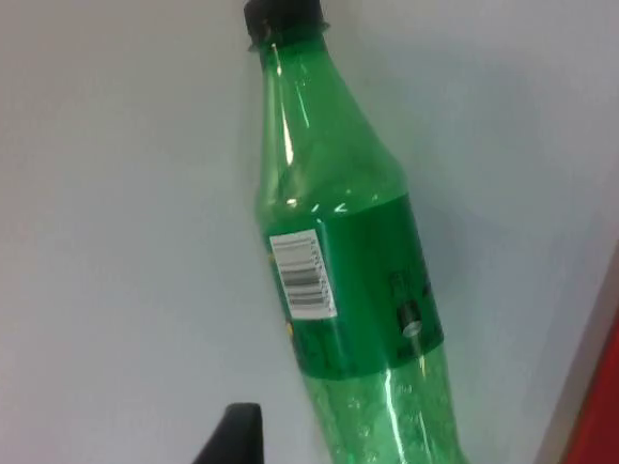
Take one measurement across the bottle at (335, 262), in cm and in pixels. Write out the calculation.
Actual size ≈ 5.7 cm
Endpoints: (275, 277), (419, 242)
Apparent size = sqrt((419 - 275)^2 + (277 - 242)^2) = 148 px
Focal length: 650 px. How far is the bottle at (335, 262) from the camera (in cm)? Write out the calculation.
Depth = focal length * actual size / apparent size = 650 * 5.7 / 148 = 25.0 cm
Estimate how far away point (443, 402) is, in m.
0.28
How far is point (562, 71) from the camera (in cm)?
29.2
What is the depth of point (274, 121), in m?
0.26
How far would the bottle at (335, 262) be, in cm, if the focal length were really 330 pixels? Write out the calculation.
Depth = focal length * actual size / apparent size = 330 * 5.7 / 148 = 12.7 cm
